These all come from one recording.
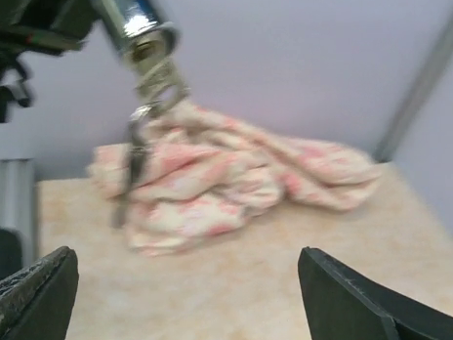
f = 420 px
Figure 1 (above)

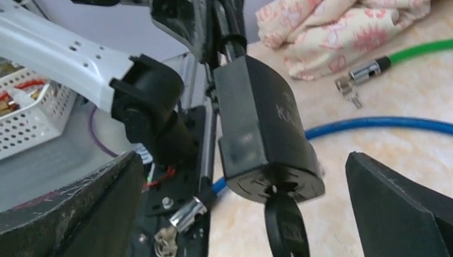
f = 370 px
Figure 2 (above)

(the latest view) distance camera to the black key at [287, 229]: 5.0 in.
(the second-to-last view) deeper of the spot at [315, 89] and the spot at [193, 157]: The spot at [315, 89].
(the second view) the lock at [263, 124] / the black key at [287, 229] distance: 1.5 in.
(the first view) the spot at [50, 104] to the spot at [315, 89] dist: 18.3 in.
